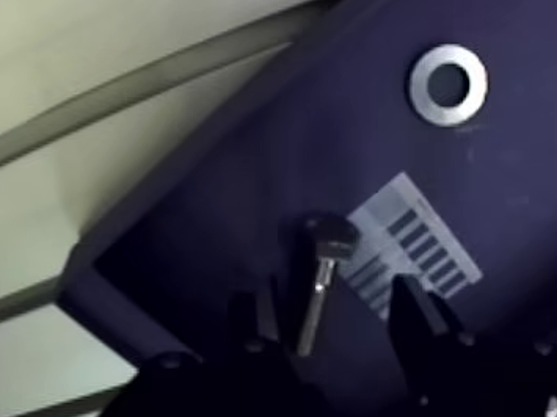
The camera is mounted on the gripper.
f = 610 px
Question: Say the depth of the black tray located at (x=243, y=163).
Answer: 17.1 centimeters.

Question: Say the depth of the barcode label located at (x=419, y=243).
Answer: 18.7 centimeters.

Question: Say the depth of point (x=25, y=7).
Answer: 15.0 centimeters.

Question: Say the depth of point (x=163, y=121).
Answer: 17.0 centimeters.

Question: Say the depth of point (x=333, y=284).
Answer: 18.9 centimeters.

